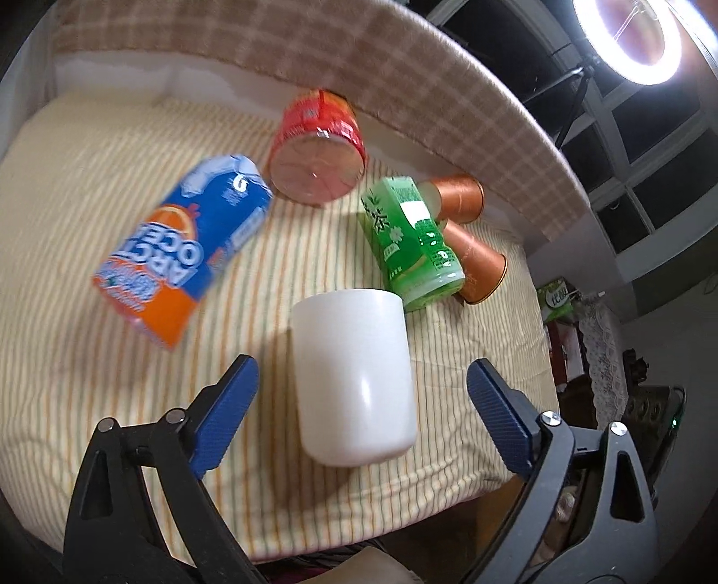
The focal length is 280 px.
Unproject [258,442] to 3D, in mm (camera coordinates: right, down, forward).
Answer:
(-68, 104, 153)

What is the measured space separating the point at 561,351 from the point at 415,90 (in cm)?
84.1

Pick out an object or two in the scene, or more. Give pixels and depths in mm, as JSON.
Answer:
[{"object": "plain white cup", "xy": [354, 378], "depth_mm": 133}, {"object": "green bottle", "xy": [410, 242], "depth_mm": 241}, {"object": "red can", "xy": [320, 149], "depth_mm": 208}, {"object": "blue-orange can", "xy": [188, 247], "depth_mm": 124}]

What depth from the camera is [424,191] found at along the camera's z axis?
0.330 meters

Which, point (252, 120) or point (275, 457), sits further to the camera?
point (252, 120)

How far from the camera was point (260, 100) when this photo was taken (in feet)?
0.824

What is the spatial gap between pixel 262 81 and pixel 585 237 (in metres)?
0.816

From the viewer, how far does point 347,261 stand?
0.261 meters

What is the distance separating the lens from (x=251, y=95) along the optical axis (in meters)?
0.243

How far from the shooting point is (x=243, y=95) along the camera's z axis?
0.240 meters

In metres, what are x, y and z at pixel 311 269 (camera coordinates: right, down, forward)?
(-0.041, -0.014, 0.234)

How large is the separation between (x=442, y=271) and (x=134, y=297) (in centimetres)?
22.2

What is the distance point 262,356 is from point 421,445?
6.46 inches

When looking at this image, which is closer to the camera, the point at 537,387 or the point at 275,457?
the point at 275,457

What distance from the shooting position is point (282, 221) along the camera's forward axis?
238mm

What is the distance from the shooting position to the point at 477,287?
0.290 metres

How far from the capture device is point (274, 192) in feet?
0.805

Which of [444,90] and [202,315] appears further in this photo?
[444,90]
